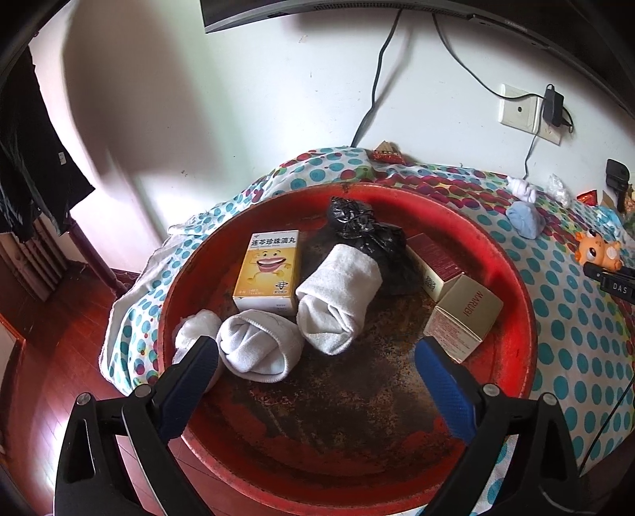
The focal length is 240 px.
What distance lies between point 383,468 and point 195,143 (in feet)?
2.199

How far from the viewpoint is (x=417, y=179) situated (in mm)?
367

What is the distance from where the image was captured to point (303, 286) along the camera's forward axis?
0.183 metres

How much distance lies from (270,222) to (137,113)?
1.901 feet

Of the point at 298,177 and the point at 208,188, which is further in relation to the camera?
the point at 208,188

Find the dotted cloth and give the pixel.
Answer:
(572, 326)

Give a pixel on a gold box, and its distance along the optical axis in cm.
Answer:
(464, 314), 14.6 cm

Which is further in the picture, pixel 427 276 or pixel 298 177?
pixel 298 177

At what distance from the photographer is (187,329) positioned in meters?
0.162

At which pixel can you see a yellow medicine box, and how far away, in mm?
[270, 270], 214 mm

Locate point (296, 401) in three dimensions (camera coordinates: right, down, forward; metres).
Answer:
(-0.015, 0.097, 0.161)

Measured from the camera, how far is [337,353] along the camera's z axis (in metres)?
0.160

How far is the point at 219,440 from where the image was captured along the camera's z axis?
127 mm

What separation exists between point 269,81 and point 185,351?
47.2 centimetres

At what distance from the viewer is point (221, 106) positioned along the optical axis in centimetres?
41.3

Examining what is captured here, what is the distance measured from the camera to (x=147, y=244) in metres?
0.842

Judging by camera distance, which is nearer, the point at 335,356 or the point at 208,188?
the point at 335,356

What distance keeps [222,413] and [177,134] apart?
0.616 meters

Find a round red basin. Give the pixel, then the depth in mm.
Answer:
(512, 278), 170 mm

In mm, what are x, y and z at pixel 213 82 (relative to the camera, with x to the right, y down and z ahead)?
(-219, -396, 370)

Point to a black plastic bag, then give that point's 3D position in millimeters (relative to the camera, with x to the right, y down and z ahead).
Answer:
(365, 230), at (42, -33, 206)

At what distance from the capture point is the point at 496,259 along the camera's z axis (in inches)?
7.62
